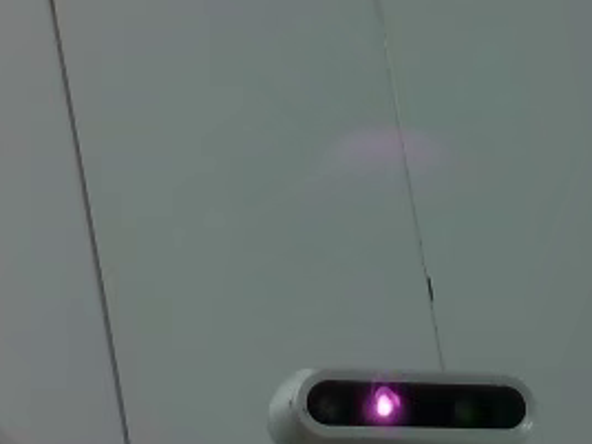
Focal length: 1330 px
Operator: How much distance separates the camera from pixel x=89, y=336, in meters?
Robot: 1.364
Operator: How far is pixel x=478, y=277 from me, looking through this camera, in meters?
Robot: 1.312
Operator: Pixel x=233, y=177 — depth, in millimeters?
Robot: 1355
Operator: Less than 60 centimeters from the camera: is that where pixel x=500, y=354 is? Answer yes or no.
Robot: no
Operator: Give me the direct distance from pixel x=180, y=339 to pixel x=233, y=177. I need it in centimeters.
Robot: 17.1
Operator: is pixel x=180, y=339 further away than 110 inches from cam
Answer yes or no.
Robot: no
